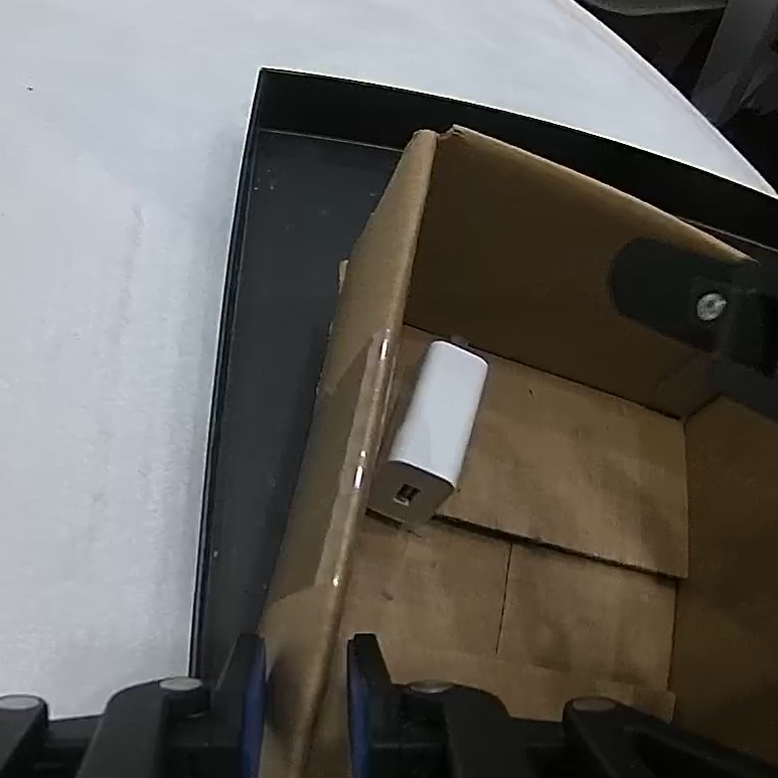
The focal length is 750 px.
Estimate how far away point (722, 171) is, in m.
0.346
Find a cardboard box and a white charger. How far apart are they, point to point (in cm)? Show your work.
Cardboard box: pixel (634, 540), depth ≈ 24.9 cm
White charger: pixel (417, 477), depth ≈ 20.9 cm
Difference across the image ≈ 8.9 cm
Depth difference = 24.9 - 20.9 = 4.0 cm
Straight-line distance = √(difference across the image² + depth difference²) = √(8.9² + 4.0²) = 9.8 cm
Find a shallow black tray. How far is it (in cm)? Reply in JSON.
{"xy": [327, 141], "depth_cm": 29.6}
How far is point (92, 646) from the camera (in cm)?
21.4
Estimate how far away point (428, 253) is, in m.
0.222
